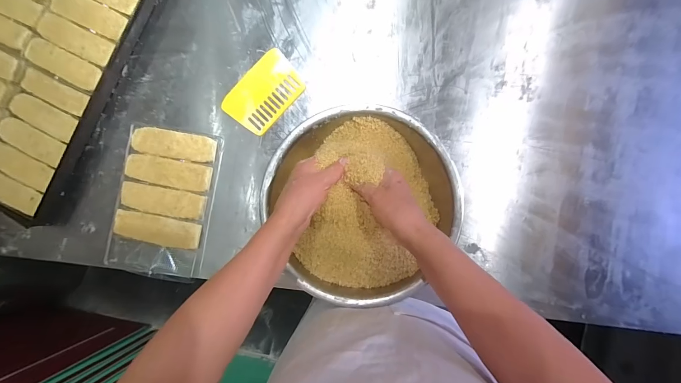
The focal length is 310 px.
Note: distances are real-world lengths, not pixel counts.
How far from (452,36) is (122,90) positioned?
710 mm

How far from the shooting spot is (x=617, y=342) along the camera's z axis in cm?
110.2

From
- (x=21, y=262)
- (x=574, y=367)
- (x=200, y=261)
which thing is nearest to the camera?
(x=574, y=367)

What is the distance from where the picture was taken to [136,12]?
65.2 centimetres

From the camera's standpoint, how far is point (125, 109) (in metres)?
0.68

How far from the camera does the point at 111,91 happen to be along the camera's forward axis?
2.229 feet

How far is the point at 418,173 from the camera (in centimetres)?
57.5

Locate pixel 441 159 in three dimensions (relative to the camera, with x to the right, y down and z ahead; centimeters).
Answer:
(16.5, -5.3, 50.0)

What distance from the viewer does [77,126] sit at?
0.65 meters

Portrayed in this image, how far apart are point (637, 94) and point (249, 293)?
2.451 ft

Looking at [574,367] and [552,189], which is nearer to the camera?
[574,367]

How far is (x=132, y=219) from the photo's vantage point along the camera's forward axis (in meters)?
0.65

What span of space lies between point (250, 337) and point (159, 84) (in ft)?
3.93

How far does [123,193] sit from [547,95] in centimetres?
87.8

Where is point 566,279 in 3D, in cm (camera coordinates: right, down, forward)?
(41.8, 16.3, 56.7)

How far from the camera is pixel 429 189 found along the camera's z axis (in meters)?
0.57

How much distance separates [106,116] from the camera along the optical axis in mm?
689

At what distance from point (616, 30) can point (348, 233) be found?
63.3 centimetres

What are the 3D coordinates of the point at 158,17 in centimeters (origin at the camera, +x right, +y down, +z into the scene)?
(-40.2, -38.5, 68.1)

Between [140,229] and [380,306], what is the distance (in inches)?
20.49

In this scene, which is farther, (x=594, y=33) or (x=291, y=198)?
(x=594, y=33)

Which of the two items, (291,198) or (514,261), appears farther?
(514,261)

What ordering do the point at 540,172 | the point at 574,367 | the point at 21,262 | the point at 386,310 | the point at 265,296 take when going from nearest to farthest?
the point at 574,367 < the point at 265,296 < the point at 386,310 < the point at 540,172 < the point at 21,262
